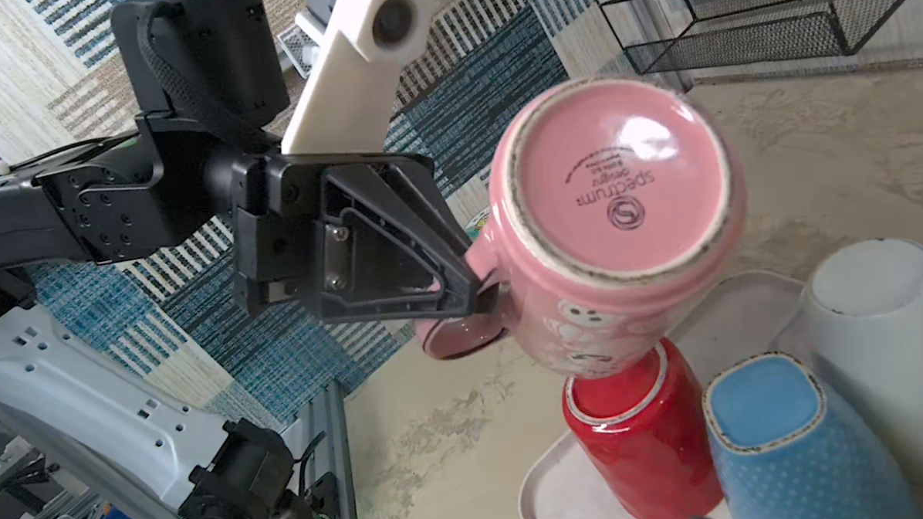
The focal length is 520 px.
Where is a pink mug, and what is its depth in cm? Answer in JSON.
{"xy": [603, 244], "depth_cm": 17.6}
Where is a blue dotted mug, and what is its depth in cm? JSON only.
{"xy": [825, 511], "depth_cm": 22.2}
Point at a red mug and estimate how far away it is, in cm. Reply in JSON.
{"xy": [634, 415], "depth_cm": 30.1}
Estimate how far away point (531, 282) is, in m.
0.18
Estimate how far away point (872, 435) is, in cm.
23.6
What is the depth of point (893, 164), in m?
0.45
